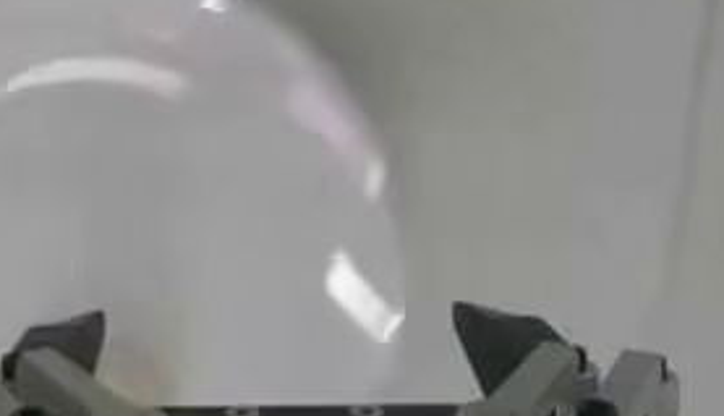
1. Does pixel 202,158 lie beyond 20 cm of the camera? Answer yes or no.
yes
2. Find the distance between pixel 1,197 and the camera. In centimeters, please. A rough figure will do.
37 cm
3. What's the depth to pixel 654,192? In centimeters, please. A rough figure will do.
55 cm
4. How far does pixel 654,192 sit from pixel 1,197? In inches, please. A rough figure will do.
15 in
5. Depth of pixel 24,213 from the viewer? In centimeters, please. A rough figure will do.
37 cm
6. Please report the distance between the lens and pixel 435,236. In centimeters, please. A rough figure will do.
49 cm
